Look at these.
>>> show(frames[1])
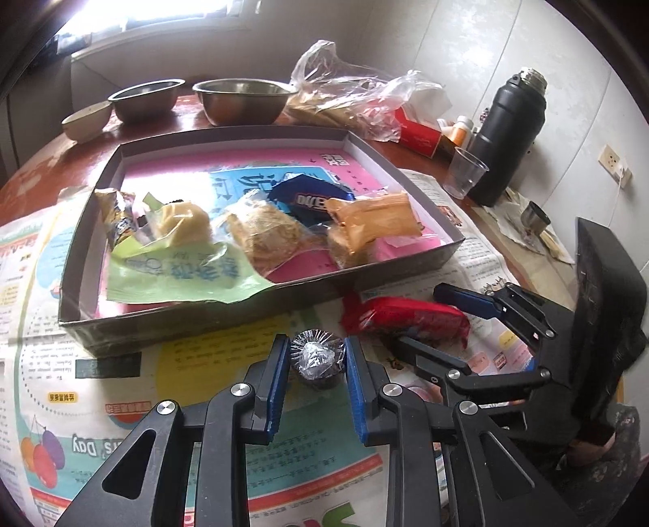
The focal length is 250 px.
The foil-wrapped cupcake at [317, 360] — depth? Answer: approximately 107mm
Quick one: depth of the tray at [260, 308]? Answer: approximately 133mm
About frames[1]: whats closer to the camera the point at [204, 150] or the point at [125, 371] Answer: the point at [125, 371]
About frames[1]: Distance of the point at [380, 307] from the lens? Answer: approximately 152mm
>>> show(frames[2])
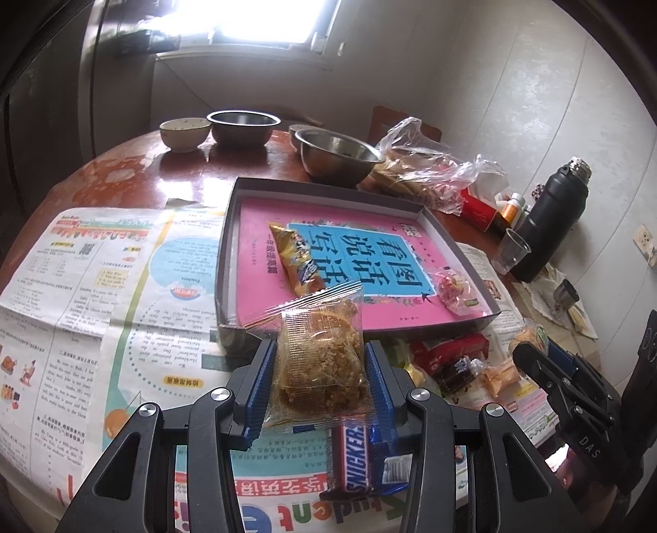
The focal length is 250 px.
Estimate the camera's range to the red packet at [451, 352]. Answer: approximately 210mm
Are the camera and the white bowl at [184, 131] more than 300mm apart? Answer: yes
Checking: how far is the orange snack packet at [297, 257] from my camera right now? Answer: approximately 221mm
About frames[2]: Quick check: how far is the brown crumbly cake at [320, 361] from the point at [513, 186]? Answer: approximately 1093mm
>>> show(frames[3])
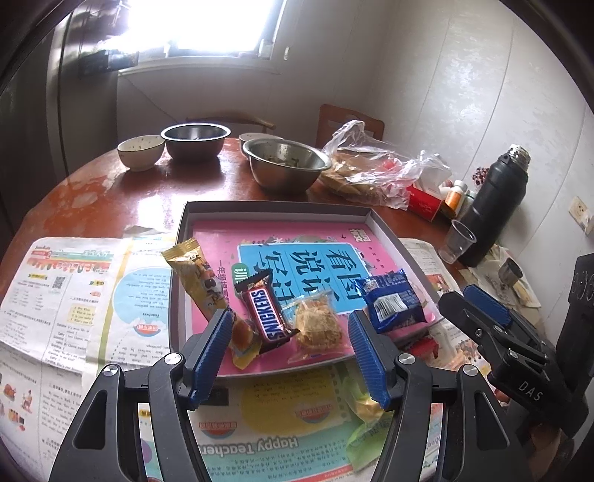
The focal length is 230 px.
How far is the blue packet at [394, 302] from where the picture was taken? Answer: approximately 202mm
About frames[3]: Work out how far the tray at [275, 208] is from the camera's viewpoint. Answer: approximately 325mm
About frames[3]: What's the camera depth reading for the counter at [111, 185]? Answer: approximately 334mm
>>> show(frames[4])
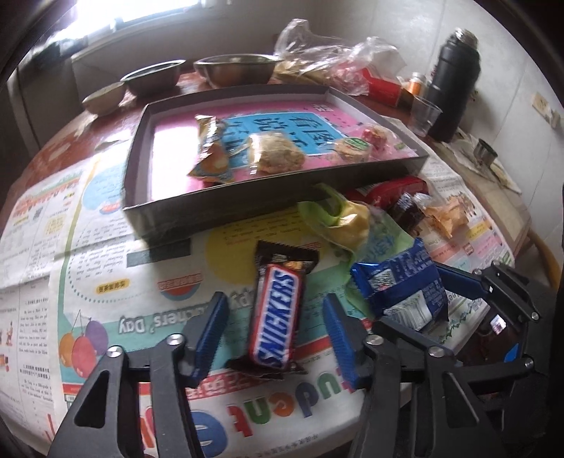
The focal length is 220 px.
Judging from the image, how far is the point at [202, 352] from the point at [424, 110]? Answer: approximately 476mm
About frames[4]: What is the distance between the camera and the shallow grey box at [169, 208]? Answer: approximately 119mm
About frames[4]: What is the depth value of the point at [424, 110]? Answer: approximately 288mm
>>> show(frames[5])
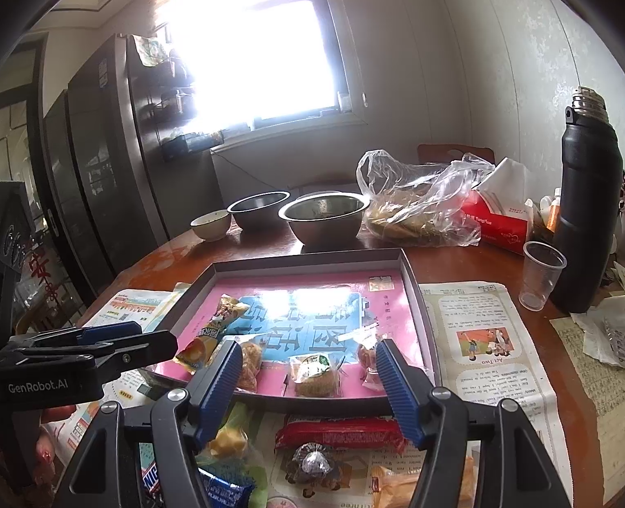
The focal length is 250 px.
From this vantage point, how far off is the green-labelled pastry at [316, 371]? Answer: approximately 184mm
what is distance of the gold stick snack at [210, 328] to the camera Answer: approximately 248mm
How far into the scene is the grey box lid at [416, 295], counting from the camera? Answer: approximately 254mm
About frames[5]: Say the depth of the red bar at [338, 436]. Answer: approximately 141mm
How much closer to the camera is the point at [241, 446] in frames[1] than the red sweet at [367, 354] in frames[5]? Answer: 129mm
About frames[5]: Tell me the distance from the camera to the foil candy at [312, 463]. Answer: approximately 114mm
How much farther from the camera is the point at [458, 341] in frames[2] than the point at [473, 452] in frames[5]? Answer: 104mm
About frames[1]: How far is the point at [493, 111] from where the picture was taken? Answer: approximately 276mm
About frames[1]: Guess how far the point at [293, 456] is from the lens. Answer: approximately 105mm
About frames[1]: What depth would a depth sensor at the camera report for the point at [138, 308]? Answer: approximately 116mm
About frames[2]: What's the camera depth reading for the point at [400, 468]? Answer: approximately 127mm
